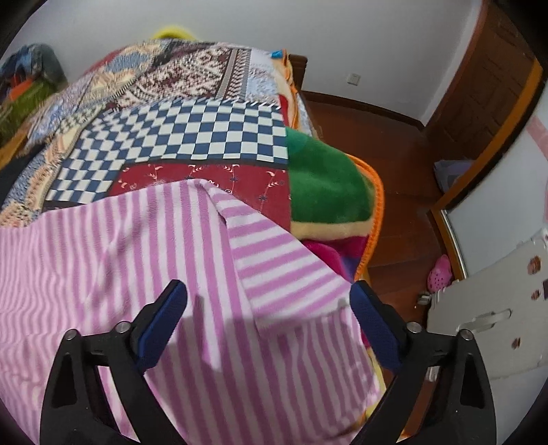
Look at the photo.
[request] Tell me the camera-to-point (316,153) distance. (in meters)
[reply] 0.192 meters
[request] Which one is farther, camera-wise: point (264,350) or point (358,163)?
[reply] point (358,163)
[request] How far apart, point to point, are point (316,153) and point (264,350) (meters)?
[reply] 0.174 meters
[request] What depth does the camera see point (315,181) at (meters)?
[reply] 0.178 meters
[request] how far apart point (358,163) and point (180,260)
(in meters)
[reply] 0.199 meters
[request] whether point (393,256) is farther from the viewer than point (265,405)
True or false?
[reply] true
